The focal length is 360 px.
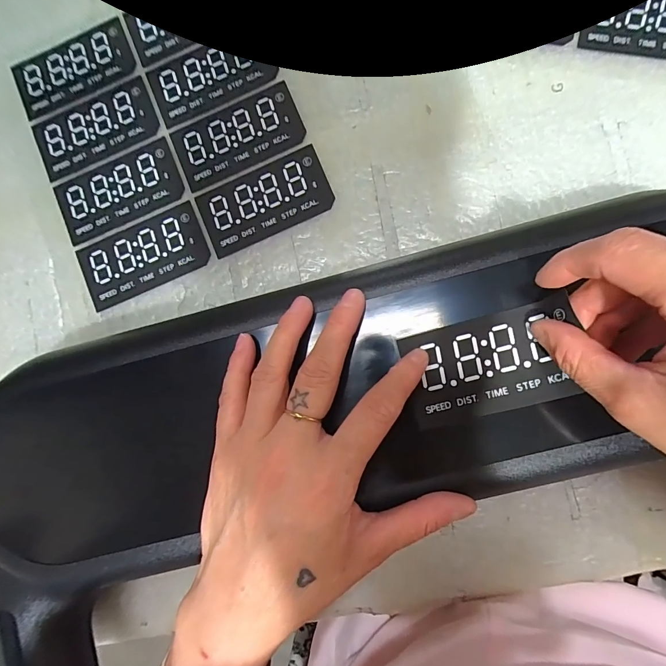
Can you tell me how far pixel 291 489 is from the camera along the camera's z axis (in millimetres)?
151

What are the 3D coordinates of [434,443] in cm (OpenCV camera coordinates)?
(5.4, 5.9, 18.3)

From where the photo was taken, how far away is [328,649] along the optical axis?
1.007 ft

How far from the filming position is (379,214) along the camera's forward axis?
255 millimetres

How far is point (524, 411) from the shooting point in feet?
0.577

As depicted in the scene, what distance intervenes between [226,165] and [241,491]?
224 millimetres

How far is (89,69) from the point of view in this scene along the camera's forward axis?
30.4cm

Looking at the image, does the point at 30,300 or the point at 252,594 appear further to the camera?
the point at 30,300

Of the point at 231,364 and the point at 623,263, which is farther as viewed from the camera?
the point at 231,364

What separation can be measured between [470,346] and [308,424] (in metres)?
0.093

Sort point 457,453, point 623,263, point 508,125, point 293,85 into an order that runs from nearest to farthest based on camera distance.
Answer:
1. point 623,263
2. point 457,453
3. point 508,125
4. point 293,85

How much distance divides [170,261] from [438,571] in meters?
0.279

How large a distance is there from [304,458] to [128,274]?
0.672 feet

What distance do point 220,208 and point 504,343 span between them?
212 mm

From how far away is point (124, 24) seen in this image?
30.6 centimetres

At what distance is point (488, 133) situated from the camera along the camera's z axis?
250mm

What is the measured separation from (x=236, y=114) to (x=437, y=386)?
0.240 meters

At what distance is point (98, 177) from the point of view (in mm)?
289

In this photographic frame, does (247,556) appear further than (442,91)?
No

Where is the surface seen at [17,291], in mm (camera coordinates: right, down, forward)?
(-229, -28, 286)

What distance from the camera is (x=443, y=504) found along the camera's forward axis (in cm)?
17.0

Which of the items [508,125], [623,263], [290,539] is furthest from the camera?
[508,125]

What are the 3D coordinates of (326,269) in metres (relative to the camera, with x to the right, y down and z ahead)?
(-0.003, -0.043, 0.256)
